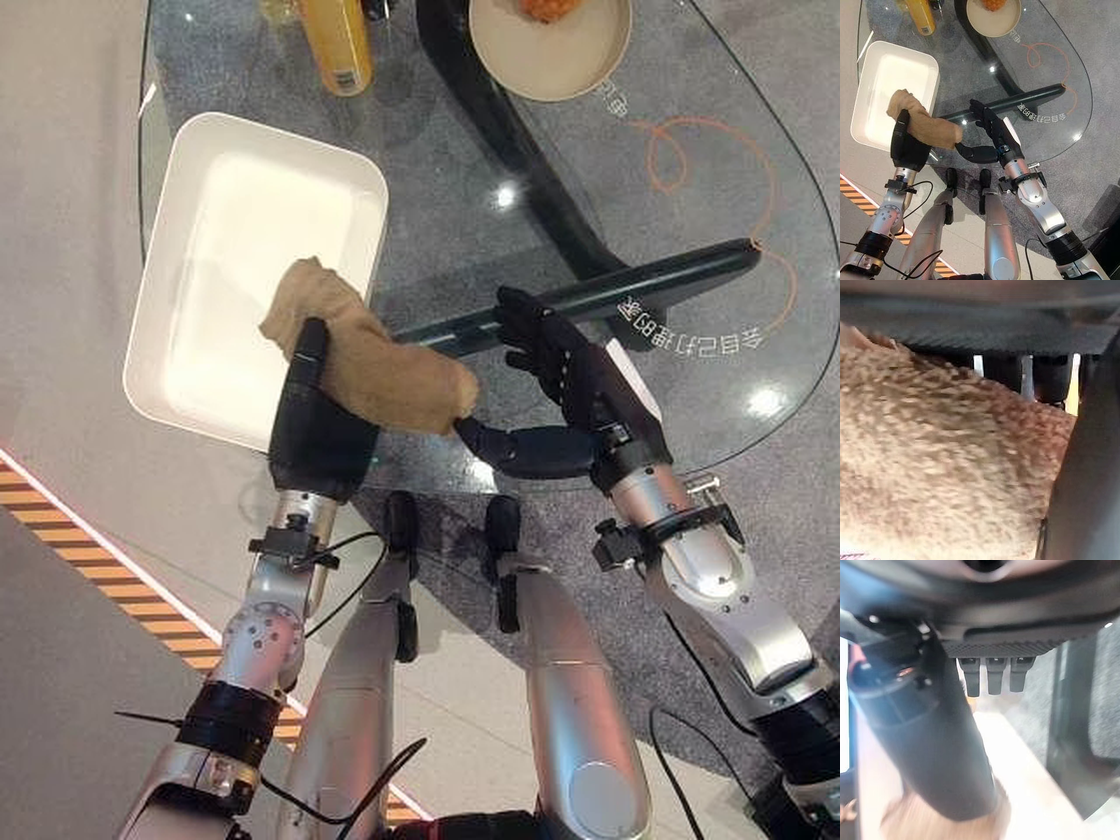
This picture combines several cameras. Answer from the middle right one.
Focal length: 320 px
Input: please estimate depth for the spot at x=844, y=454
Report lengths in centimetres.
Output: 11.2
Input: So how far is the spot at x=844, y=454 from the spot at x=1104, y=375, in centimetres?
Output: 8.7
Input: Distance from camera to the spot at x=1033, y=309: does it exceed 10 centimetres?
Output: no
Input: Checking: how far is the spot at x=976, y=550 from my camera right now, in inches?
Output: 4.2
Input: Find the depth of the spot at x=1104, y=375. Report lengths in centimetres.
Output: 6.1
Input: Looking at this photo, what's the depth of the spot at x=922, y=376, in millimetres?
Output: 102
